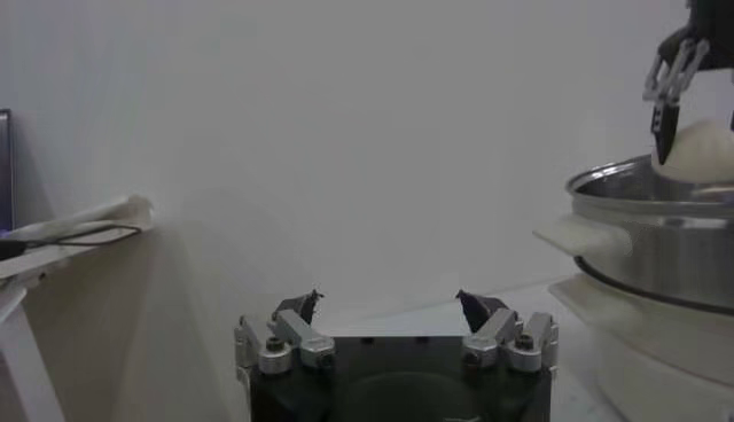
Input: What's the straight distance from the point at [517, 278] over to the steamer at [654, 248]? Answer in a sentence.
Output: The vector from the point at [517, 278] to the steamer at [654, 248] has a length of 435 mm.
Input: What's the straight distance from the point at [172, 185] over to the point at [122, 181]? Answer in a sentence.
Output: The vector from the point at [172, 185] to the point at [122, 181] has a length of 94 mm.
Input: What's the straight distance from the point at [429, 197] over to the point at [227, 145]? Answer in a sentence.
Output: The vector from the point at [429, 197] to the point at [227, 145] has a length of 363 mm.
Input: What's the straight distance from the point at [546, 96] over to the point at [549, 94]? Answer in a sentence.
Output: The vector from the point at [546, 96] to the point at [549, 94] has a length of 6 mm.
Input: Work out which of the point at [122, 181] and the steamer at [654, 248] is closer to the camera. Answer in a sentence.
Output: Between the steamer at [654, 248] and the point at [122, 181], the nearer to the camera turns out to be the steamer at [654, 248].
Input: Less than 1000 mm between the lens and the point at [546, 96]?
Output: yes
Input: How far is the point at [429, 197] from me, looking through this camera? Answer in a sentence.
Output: From where the picture was taken, the point at [429, 197] is about 661 mm away.
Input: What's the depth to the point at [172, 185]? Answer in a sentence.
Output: As far as I can tell, the point at [172, 185] is 673 mm from the camera.
